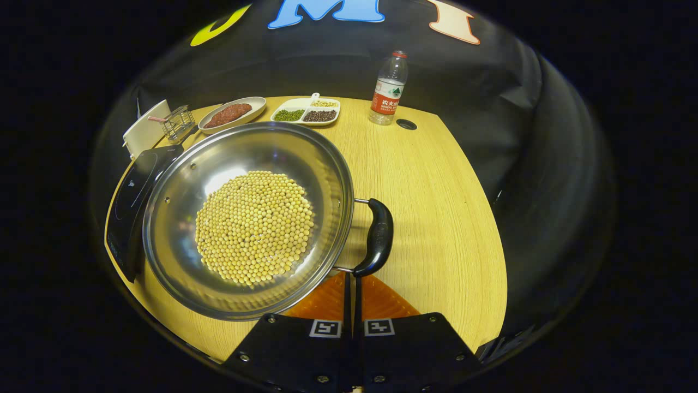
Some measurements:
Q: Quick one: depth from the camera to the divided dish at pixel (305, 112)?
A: 0.358 meters.
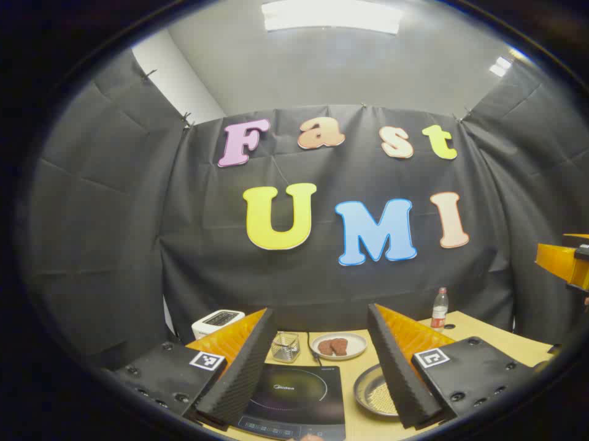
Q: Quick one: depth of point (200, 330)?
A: 0.494 meters.
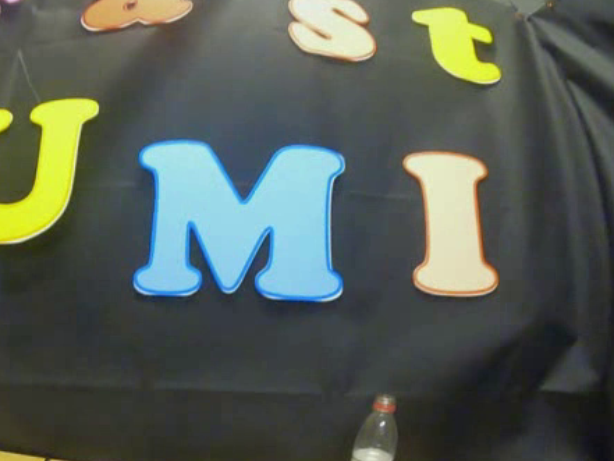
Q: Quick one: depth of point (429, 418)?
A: 0.729 meters.
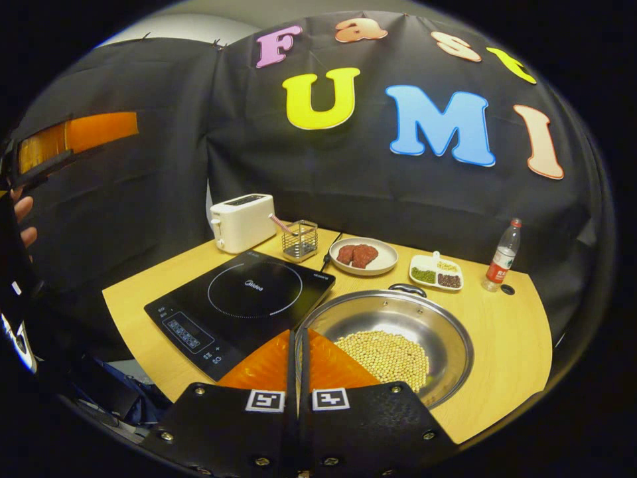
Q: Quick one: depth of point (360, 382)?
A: 0.076 meters.
